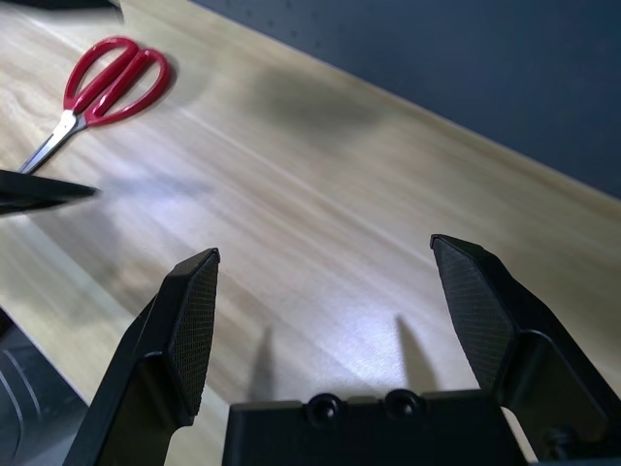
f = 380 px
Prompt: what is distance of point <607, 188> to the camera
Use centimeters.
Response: 22.7

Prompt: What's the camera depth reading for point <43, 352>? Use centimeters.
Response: 24.8

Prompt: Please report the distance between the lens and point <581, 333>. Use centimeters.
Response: 20.8

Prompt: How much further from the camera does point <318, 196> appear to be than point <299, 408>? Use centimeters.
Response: 19.3

